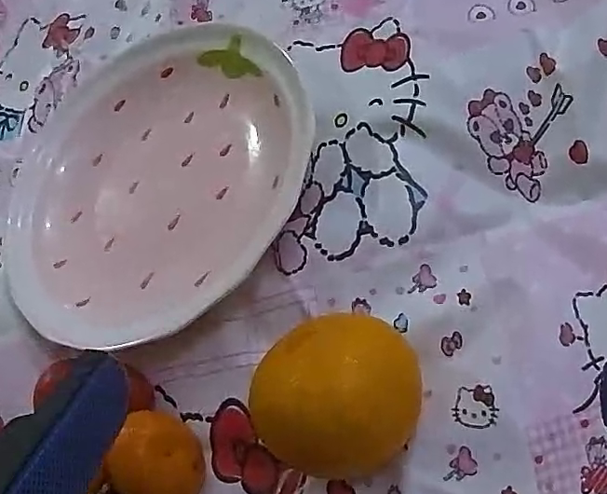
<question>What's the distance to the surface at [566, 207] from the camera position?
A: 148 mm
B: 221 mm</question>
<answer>B</answer>
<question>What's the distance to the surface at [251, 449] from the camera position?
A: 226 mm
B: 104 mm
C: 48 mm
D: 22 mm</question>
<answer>A</answer>
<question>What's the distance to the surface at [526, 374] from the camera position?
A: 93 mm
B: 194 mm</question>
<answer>B</answer>
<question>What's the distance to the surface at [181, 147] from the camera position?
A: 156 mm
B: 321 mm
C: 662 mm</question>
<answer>B</answer>
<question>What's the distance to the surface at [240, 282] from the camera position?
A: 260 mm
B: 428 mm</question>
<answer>A</answer>
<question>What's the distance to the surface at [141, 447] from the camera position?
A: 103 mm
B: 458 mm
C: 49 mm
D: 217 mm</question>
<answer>D</answer>
